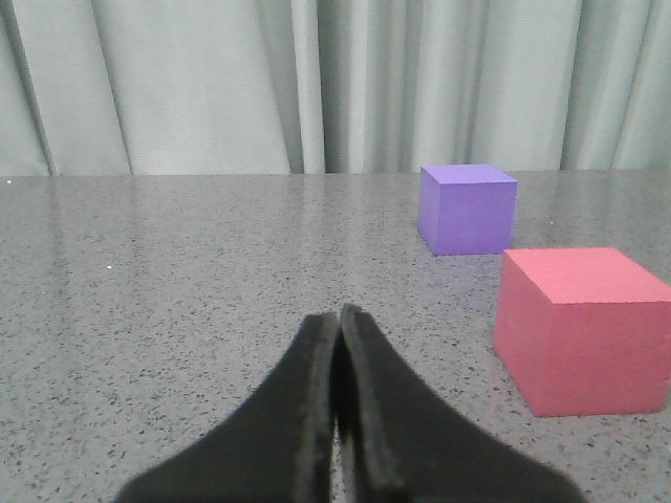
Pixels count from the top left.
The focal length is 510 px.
> If a sonar at the camera pinged, whose echo would come back first, the pinkish-red cube at pixel (x=583, y=327) or the purple cube at pixel (x=467, y=199)?
the pinkish-red cube
> Sorting items by how far they are from the camera, closest first, does the pinkish-red cube at pixel (x=583, y=327) come after the purple cube at pixel (x=467, y=199)?
no
